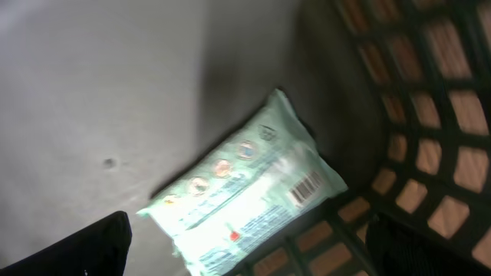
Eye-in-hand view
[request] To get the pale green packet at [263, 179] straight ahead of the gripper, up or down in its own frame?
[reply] down
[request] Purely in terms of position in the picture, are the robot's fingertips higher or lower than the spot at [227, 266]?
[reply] higher
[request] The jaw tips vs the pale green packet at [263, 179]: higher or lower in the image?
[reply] lower
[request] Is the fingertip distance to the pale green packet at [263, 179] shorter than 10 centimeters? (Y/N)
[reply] Y
